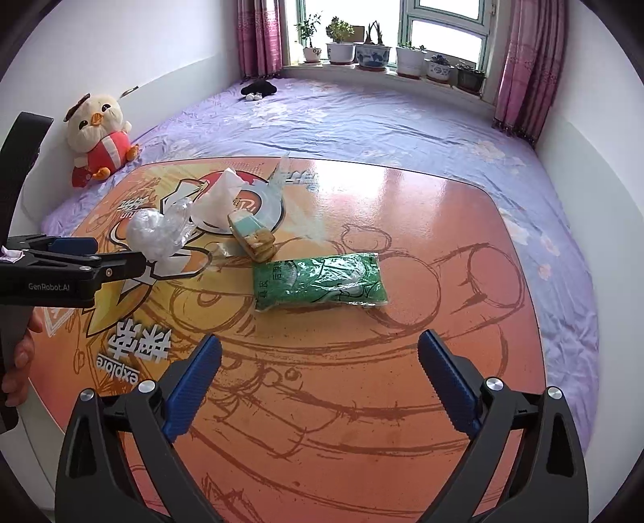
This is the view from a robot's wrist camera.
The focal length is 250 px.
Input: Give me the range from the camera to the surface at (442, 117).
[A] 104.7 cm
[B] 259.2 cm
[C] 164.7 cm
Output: A
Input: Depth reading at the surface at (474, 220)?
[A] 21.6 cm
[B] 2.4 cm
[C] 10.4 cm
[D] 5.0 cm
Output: A
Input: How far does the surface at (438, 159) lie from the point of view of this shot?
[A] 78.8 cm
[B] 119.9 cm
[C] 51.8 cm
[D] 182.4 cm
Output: A
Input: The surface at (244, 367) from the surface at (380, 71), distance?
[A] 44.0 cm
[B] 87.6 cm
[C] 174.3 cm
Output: C
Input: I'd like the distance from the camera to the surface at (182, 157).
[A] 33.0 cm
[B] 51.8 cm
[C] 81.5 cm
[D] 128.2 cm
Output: C
